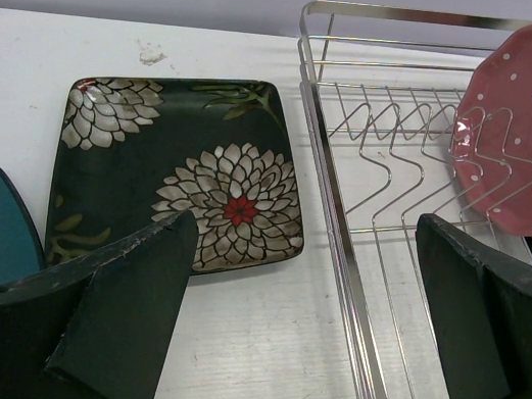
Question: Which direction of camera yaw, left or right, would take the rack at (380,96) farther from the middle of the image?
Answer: left

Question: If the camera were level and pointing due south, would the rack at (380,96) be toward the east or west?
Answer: west

